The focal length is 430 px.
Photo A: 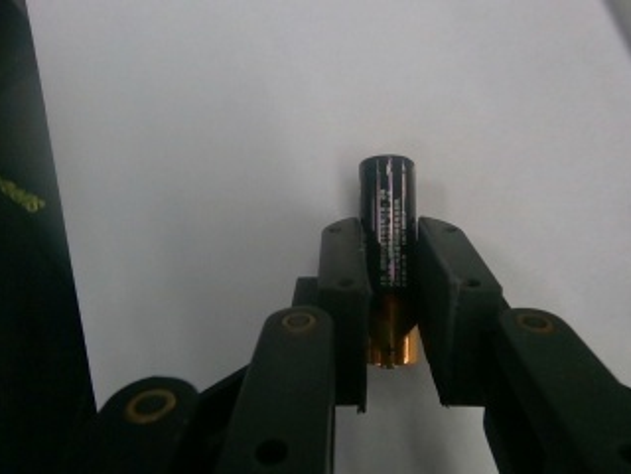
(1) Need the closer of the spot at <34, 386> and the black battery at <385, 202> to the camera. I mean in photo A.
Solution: the black battery at <385, 202>
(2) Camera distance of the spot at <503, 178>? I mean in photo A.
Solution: 4.5 inches
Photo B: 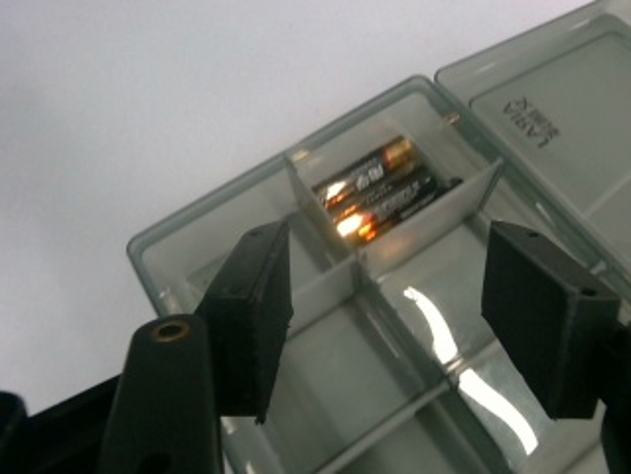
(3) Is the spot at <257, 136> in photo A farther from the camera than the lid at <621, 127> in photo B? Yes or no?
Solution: no
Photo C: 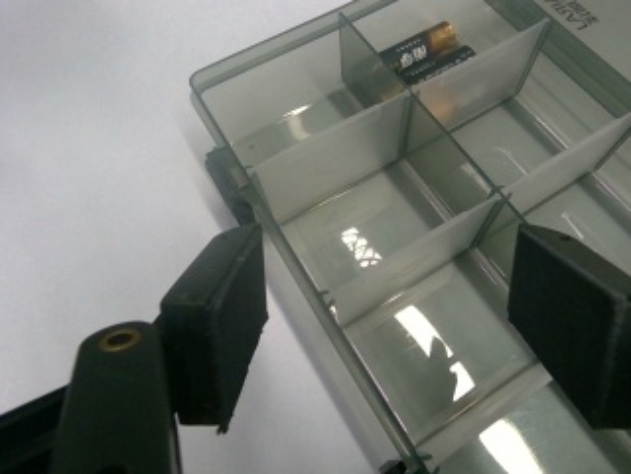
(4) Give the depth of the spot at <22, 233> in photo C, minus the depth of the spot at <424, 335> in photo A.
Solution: 4.0 inches
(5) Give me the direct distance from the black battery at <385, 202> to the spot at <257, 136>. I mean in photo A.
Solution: 2.1 inches
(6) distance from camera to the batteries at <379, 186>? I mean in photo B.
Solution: 7.3 inches
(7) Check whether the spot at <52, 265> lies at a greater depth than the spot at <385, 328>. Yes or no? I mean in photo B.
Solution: yes
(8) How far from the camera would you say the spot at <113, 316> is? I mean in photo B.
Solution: 7.4 inches
